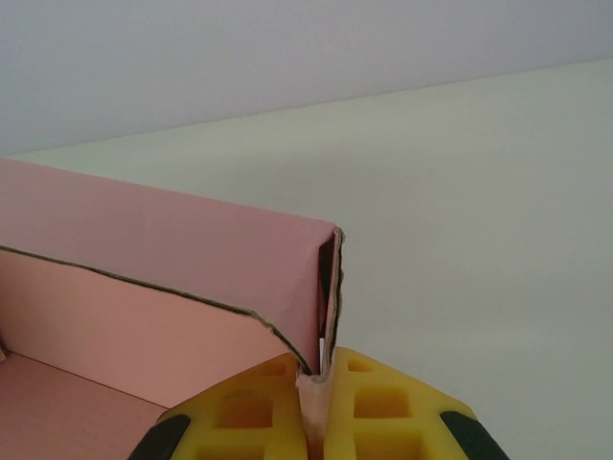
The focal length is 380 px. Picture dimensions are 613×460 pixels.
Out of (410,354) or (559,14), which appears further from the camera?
(559,14)

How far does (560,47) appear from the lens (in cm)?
42.5

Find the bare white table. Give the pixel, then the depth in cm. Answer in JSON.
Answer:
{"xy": [479, 192], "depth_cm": 37.0}

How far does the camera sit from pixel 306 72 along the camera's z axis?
0.461m

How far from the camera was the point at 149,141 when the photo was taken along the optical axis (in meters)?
0.538

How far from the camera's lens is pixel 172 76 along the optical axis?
46.9 cm

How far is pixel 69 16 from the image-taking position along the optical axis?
16.18 inches

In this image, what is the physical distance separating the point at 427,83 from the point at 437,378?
0.356m

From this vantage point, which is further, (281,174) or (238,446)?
(281,174)

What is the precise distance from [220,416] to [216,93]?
48.6cm

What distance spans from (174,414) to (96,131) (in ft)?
1.933

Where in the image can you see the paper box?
(164,260)

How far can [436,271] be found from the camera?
1.090 feet

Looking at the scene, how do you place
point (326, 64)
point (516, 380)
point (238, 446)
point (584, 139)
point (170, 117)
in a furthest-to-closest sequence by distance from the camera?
point (170, 117)
point (326, 64)
point (584, 139)
point (516, 380)
point (238, 446)

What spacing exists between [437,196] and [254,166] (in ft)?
0.716

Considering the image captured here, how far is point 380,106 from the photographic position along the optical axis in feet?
1.554

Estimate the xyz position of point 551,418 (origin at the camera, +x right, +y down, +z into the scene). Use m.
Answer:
(0.166, 0.129, 0.253)

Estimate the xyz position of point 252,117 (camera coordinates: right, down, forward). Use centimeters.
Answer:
(-7.8, -15.5, 51.7)

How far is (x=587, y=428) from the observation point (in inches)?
9.67
